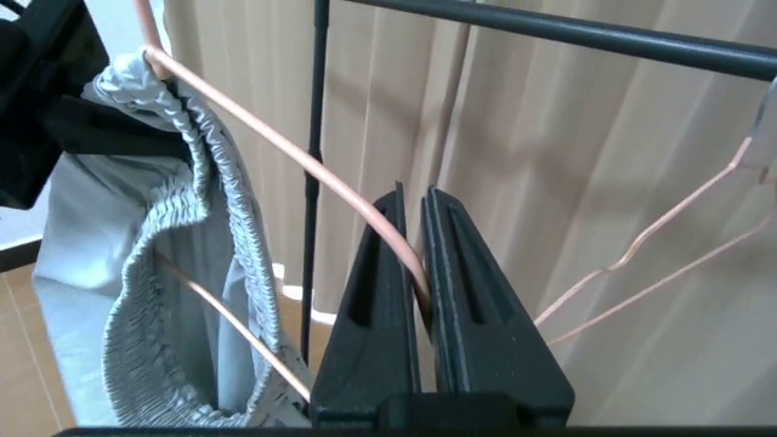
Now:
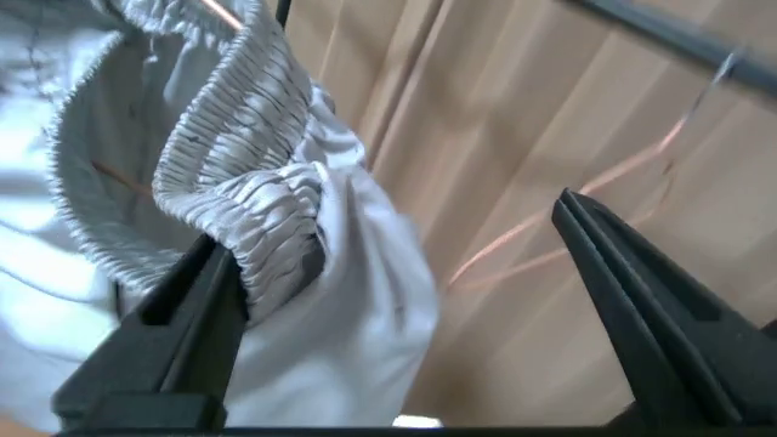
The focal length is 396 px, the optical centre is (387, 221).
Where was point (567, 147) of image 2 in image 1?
[627, 172]
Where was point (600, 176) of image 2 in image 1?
[672, 196]
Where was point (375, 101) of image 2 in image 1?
[419, 162]
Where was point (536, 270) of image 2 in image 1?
[624, 306]
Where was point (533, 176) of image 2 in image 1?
[597, 208]
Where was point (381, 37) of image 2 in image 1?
[413, 103]
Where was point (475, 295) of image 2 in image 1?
[562, 341]
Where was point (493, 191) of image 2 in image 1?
[556, 230]
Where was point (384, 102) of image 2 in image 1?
[427, 162]
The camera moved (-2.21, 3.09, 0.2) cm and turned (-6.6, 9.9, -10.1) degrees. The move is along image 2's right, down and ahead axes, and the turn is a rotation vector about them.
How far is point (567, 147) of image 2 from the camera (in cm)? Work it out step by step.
Same point in image 1: (627, 172)
Lens distortion: small
Corrected for the turn = (627, 172) rotated by (6.6, -9.9, 10.1) degrees = (553, 166)
Disparity in y = 166 - 147 = 19 px
Pixels from centre = 166 - 221 = -55 px
Depth = (focal length * move down - pixels from centre * move ahead) / disparity = (396 * 3.09 - (-55) * 0.2) / 19 = (1223.64 - (-11)) / 19 = 1234.64 / 19 = 65.0 cm
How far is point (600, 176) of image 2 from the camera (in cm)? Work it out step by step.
Same point in image 1: (672, 196)
Lens distortion: small
Corrected for the turn = (672, 196) rotated by (6.6, -9.9, 10.1) degrees = (584, 195)
Disparity in y = 195 - 176 = 19 px
Pixels from centre = 195 - 221 = -26 px
Depth = (focal length * move down - pixels from centre * move ahead) / disparity = (396 * 3.09 - (-26) * 0.2) / 19 = (1223.64 - (-5.2)) / 19 = 1228.84 / 19 = 64.7 cm
